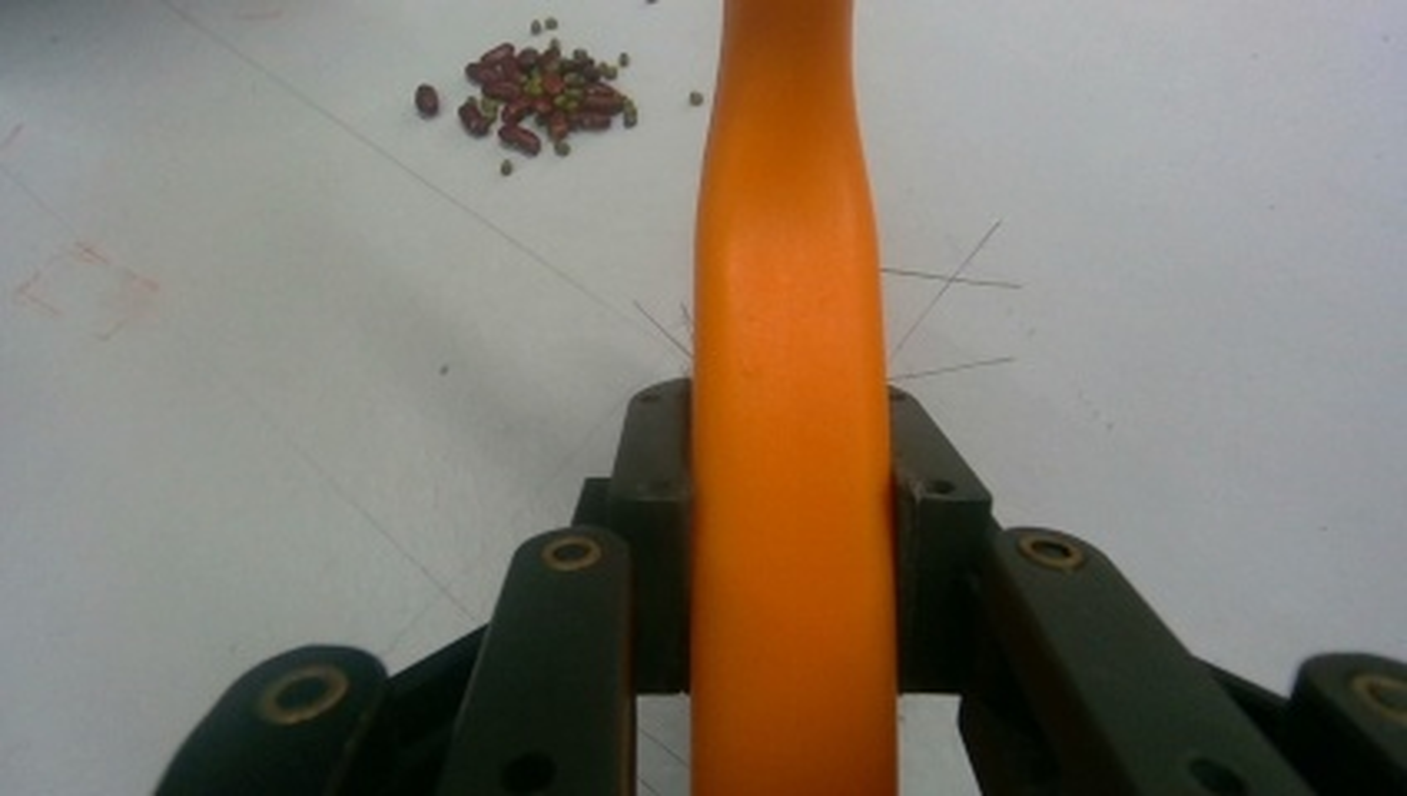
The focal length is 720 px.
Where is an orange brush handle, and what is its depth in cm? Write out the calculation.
Position in the image: (794, 545)
Edges: (695, 397), (884, 397)
Span in the image = 884 - 695 = 189 px
Real span: about 2.2 cm
Distance = focal length * real span / span in the image = 720 * 2.2 / 189 = 8.4 cm
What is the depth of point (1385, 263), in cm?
22.0
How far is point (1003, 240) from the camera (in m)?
0.23
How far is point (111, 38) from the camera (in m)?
0.30
